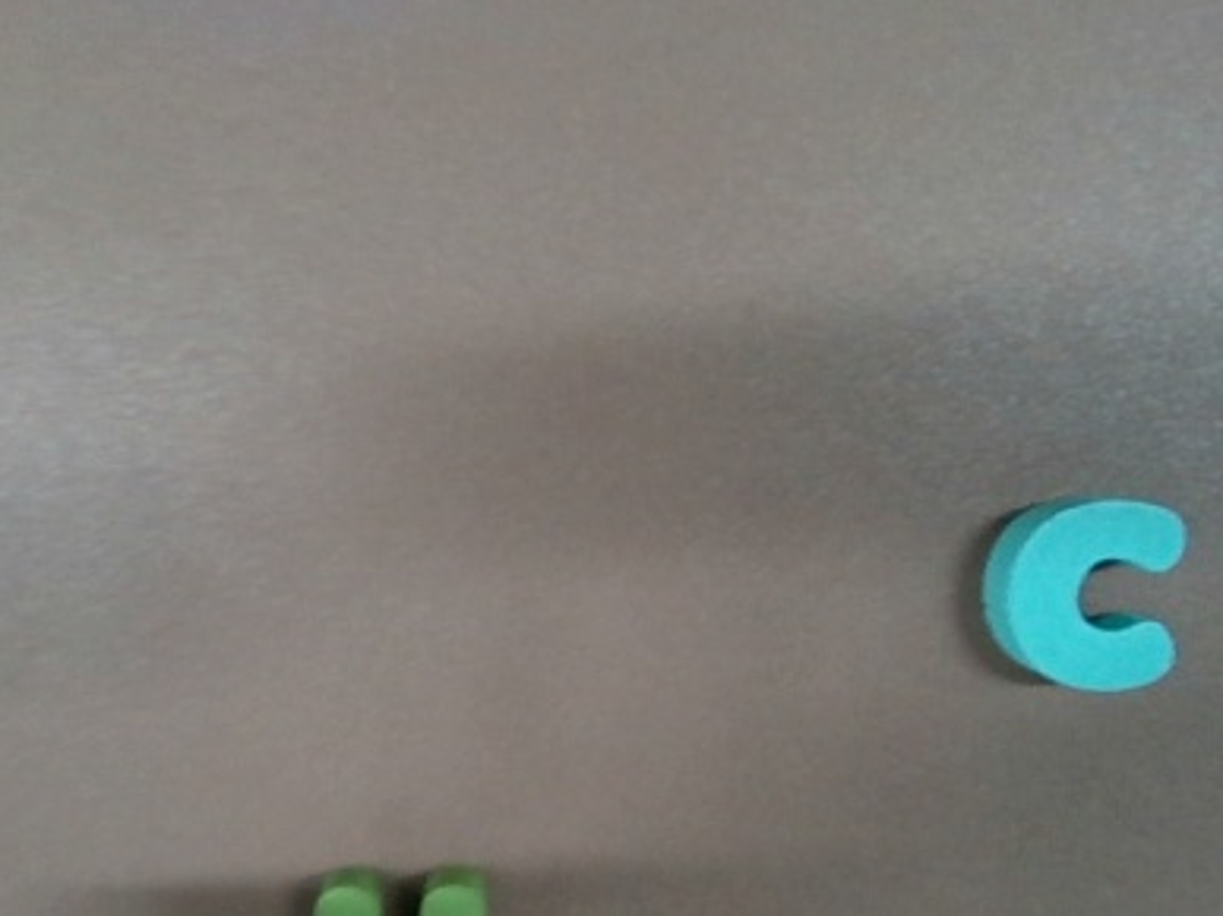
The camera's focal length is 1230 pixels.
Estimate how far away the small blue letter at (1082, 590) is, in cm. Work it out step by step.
Real size ≈ 2.4 cm
Endpoints: (1072, 685), (1092, 500)
Apparent size = √((1092 − 1072)² + (685 − 500)²) = 186 px
Depth = focal length × real size / apparent size = 1230 × 2.4 / 186 = 15.9 cm
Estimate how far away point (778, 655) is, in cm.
16.7
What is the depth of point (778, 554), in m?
0.166
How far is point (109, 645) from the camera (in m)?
0.173
